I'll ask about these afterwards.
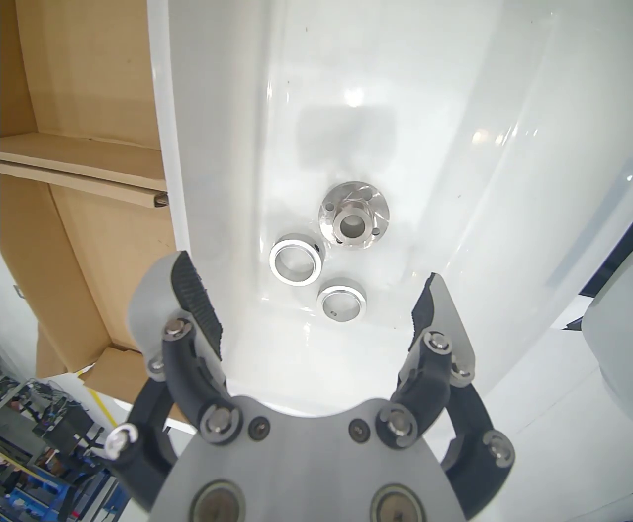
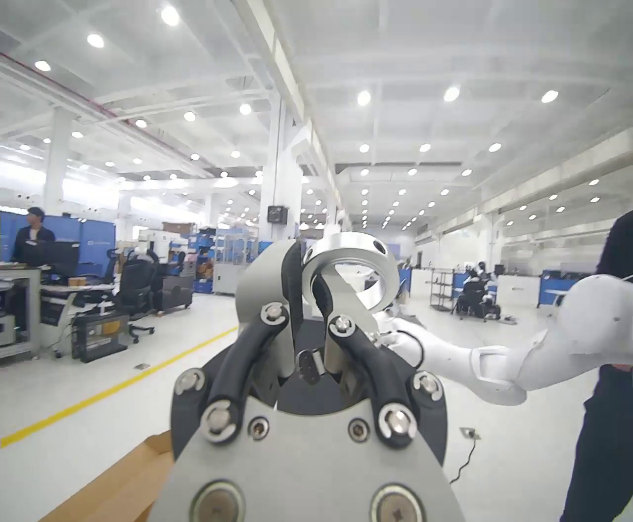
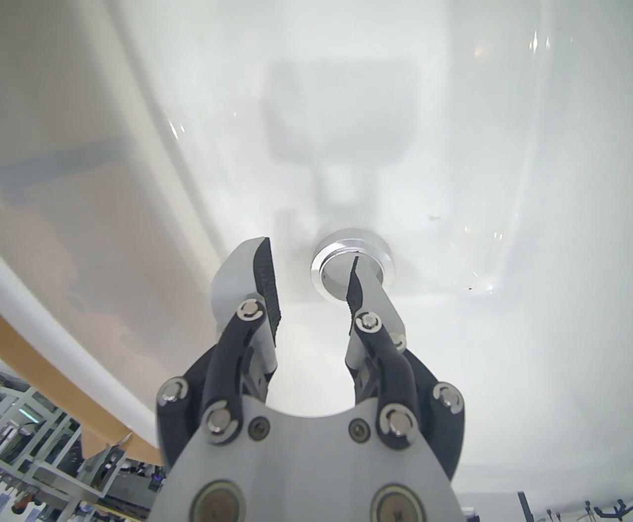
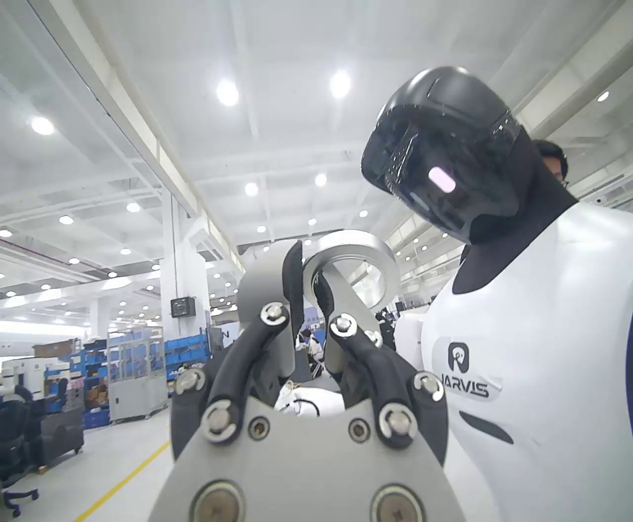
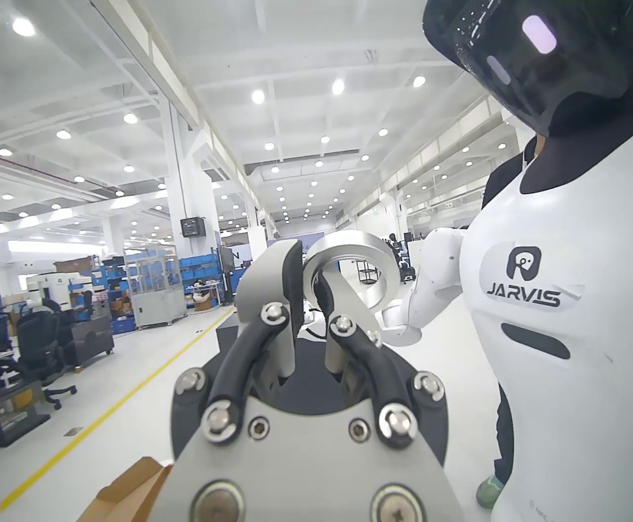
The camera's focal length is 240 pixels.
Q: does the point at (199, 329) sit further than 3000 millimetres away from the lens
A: Yes
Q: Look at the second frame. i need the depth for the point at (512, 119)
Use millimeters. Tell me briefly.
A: Roughly 4341 millimetres.
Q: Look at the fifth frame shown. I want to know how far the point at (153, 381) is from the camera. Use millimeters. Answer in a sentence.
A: That's 2700 millimetres.
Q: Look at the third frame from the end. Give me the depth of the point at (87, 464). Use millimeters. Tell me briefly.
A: Depth: 2778 millimetres.
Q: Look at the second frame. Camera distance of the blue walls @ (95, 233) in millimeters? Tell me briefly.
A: Close to 5437 millimetres.
